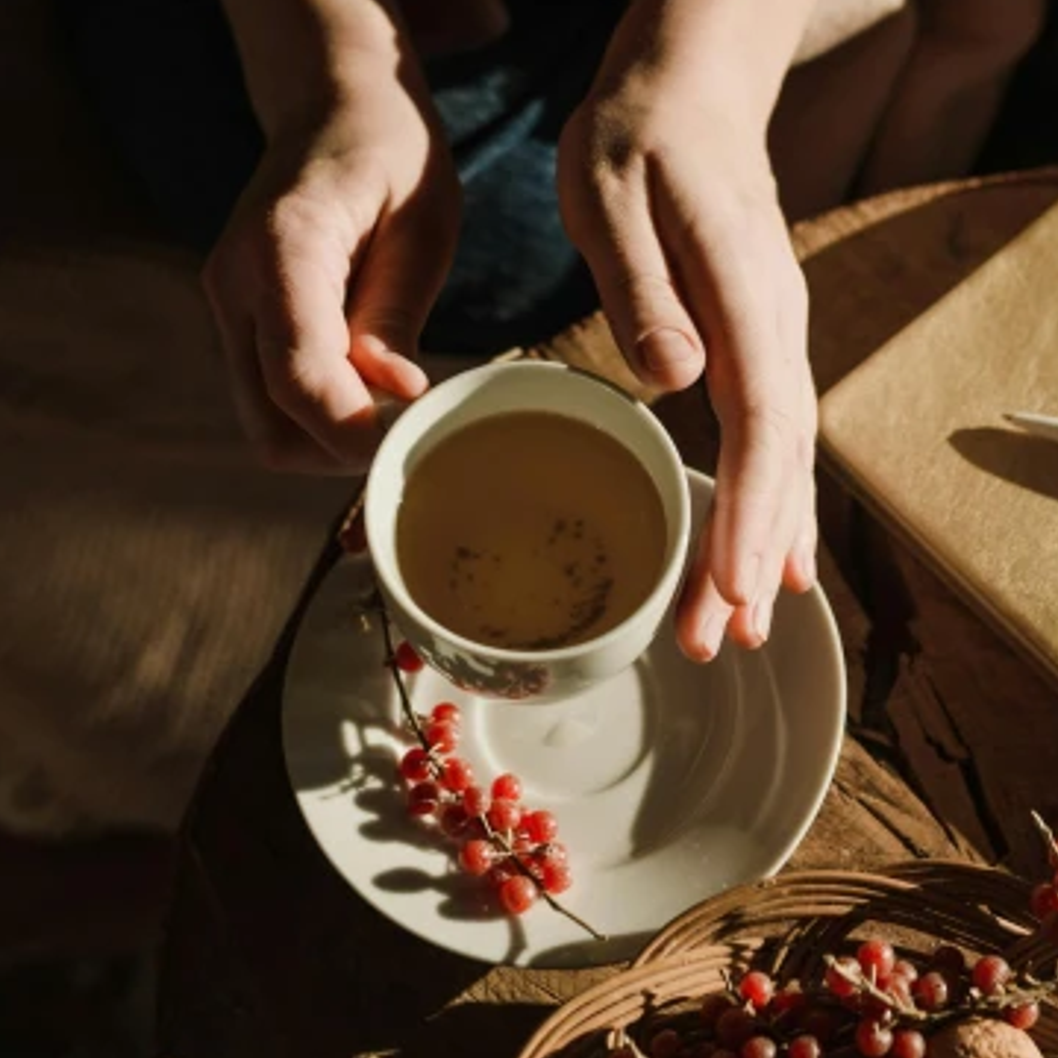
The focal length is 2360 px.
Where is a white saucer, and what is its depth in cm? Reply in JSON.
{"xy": [589, 759], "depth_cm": 68.6}
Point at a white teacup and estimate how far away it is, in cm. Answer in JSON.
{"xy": [483, 407], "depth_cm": 64.6}
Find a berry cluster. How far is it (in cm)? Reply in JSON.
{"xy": [780, 1053], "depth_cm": 58.6}
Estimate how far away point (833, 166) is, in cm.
88.1
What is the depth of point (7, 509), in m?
0.899
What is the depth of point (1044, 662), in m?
0.693
